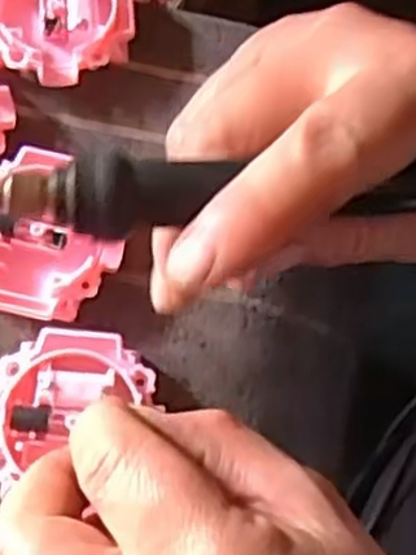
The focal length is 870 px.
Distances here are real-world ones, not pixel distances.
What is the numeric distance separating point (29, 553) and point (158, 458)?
0.036 metres

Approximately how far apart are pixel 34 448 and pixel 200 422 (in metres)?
0.050

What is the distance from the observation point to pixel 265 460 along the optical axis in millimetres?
234

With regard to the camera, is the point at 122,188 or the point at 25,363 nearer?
the point at 122,188

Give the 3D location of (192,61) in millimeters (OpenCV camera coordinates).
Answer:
(-6, -77, 303)

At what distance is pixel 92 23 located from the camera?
0.288 meters

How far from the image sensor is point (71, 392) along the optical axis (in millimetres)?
257

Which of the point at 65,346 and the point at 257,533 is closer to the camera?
the point at 257,533

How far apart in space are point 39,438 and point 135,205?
0.285 ft

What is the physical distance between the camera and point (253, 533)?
7.83 inches

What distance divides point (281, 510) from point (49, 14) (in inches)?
6.96

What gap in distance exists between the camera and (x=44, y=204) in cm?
20.7

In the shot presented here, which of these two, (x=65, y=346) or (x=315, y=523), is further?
(x=65, y=346)

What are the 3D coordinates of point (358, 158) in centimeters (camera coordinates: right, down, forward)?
(3.4, -2.7, 19.7)

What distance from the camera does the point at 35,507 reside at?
21.3 cm

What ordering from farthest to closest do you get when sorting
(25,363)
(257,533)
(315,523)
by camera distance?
(25,363)
(315,523)
(257,533)

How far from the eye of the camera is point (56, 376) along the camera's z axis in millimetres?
258

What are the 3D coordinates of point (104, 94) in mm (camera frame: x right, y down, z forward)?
(-36, -63, 295)

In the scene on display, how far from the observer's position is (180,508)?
198 mm

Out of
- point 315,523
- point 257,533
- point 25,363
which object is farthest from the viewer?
point 25,363

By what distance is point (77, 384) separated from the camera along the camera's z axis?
0.258 meters

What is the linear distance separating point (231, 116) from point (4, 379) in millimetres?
103
